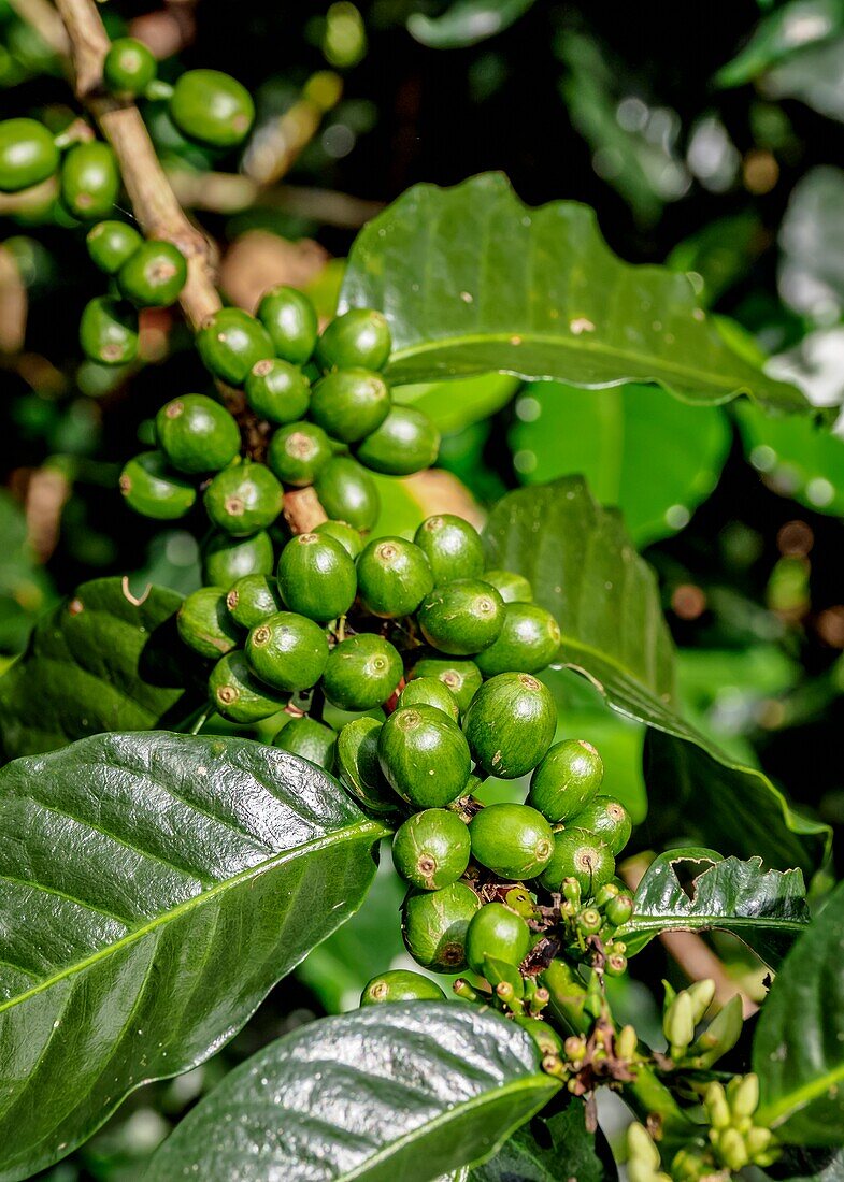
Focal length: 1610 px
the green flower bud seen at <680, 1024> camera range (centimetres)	21.7
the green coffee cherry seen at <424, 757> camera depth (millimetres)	225
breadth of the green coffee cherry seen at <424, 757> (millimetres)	12
